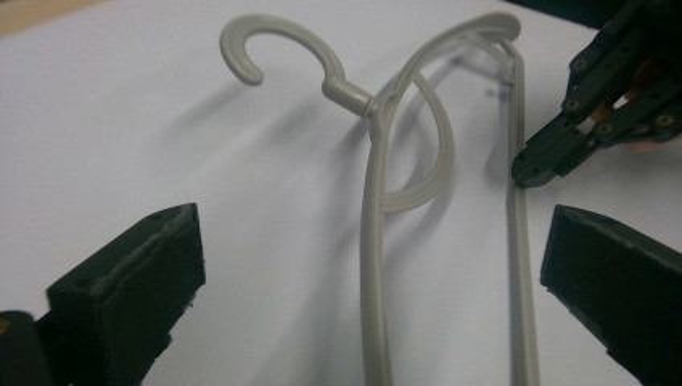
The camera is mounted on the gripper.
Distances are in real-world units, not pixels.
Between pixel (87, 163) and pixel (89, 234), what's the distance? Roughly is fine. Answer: About 48 millimetres apart.
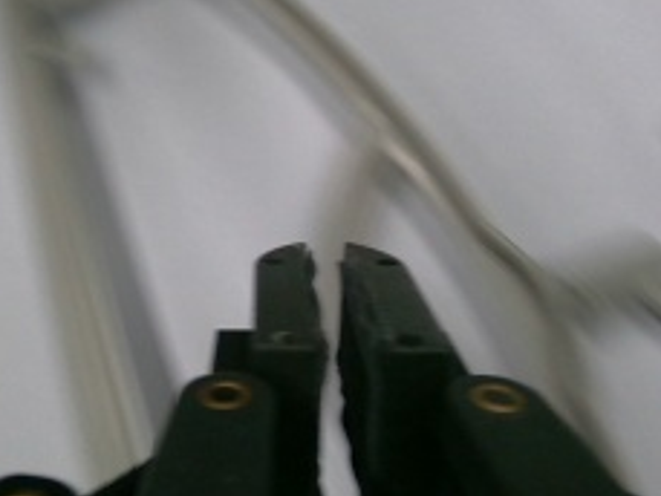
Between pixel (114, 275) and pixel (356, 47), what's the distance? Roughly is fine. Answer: About 103 millimetres apart.
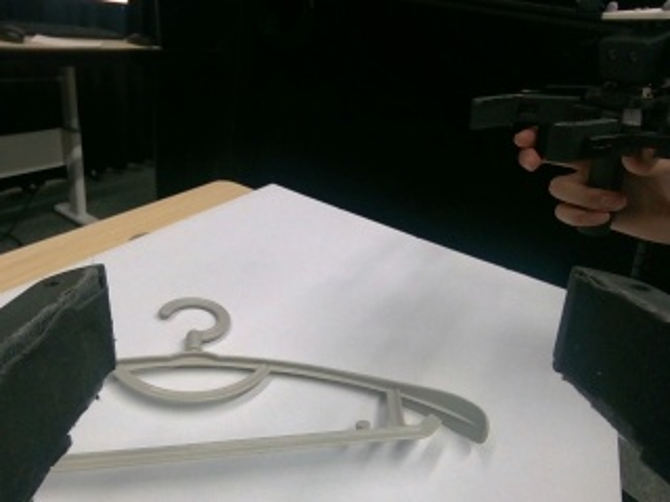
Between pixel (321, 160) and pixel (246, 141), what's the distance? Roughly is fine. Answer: About 342 millimetres apart.
